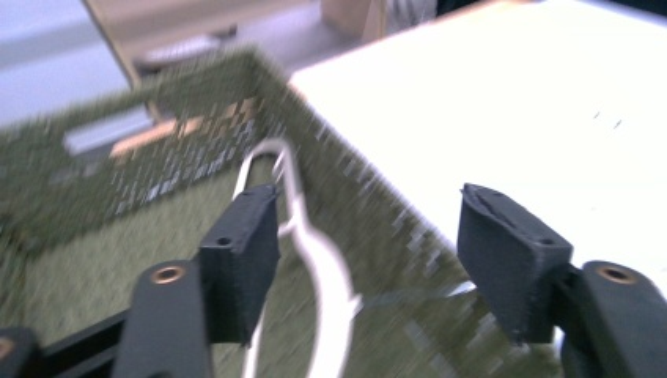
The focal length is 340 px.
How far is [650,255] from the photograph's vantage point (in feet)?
0.89

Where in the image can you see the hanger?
(315,260)

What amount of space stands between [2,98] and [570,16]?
1517 mm

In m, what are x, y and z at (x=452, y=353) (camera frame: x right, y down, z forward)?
(0.075, 0.104, 0.214)

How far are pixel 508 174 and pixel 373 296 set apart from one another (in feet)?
0.63

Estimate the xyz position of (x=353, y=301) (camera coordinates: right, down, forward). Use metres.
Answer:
(0.015, 0.087, 0.263)

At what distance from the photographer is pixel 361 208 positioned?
0.23 m

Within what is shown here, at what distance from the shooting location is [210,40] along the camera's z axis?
70.35 inches

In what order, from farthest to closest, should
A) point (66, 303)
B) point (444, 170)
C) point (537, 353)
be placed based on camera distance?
1. point (444, 170)
2. point (66, 303)
3. point (537, 353)

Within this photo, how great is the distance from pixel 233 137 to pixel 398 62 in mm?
284

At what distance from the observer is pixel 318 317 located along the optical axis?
0.841ft

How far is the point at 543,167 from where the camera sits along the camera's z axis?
1.129 feet

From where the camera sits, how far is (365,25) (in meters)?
1.83

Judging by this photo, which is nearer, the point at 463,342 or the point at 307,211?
the point at 463,342

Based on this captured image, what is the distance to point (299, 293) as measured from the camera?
27.0 centimetres

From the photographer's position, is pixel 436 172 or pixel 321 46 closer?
pixel 436 172

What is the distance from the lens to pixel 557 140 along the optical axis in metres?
0.37

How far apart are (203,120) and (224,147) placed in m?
0.04
